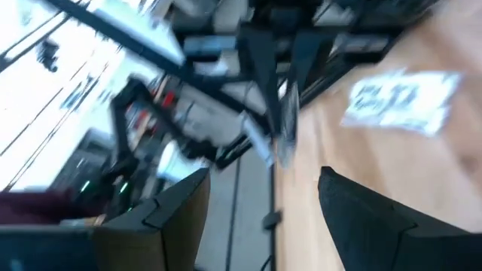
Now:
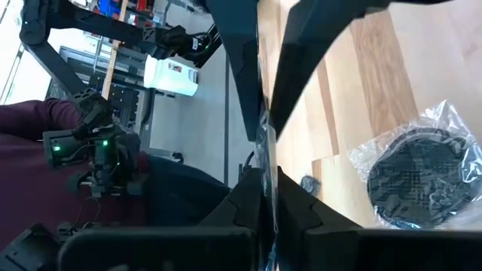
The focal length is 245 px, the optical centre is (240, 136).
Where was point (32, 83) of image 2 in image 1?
[49, 162]
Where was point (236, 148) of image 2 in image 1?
[240, 244]
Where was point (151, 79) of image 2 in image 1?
[164, 168]
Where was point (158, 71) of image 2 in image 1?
[172, 161]
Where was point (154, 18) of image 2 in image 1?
[176, 114]
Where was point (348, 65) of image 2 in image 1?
hidden
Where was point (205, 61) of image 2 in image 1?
[227, 165]
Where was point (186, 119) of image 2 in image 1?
hidden
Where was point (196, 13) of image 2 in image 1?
[214, 114]
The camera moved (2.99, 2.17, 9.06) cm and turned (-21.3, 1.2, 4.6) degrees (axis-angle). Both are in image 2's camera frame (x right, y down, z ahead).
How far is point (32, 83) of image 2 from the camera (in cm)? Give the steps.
Match in image 1: (49, 162)
Lens distortion: small
With the camera's turn undone = (49, 162) rotated by (21.3, -1.2, -4.6) degrees = (36, 85)
Shift in x = 36 - 32 = 4 px, too small to triangulate
Depth: about 374.0 cm
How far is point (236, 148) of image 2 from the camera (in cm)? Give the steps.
Match in image 1: (240, 244)
Lens distortion: small
With the camera's turn undone = (240, 244) rotated by (21.3, -1.2, -4.6) degrees = (239, 147)
Shift in x = 239 - 236 = 3 px, too small to triangulate
Depth: about 197.1 cm
